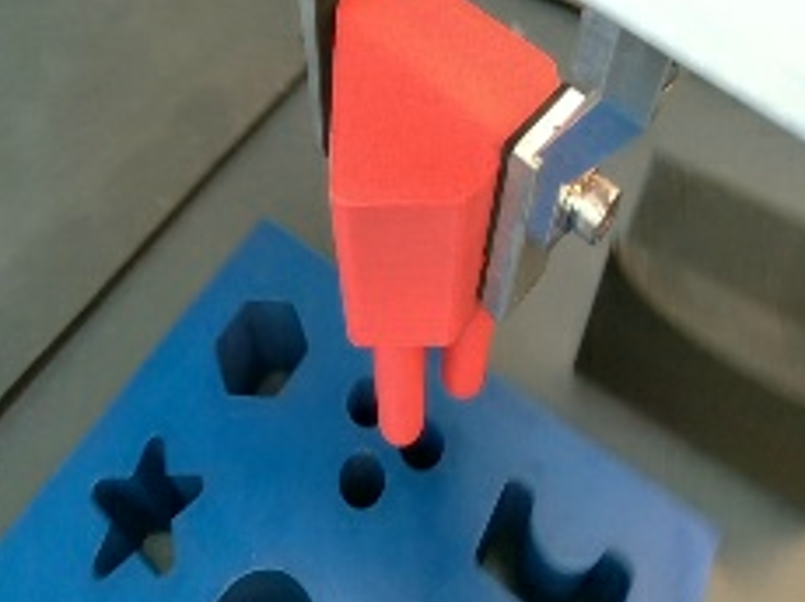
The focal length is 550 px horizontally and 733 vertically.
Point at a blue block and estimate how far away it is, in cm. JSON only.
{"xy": [442, 579], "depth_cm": 19.5}
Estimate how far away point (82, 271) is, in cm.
31.6
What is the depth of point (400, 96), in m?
0.120
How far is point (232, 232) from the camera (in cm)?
34.4
